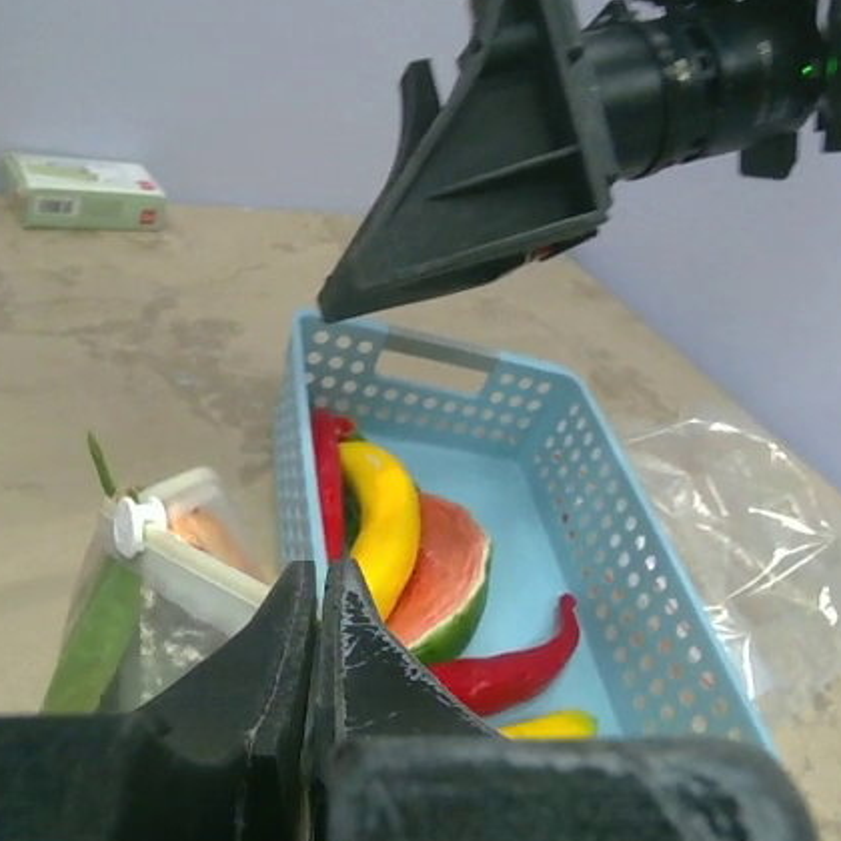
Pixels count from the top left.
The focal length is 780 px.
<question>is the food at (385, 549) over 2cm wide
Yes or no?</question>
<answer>yes</answer>
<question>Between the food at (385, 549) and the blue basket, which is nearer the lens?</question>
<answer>food</answer>
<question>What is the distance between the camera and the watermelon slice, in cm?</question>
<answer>39.4</answer>
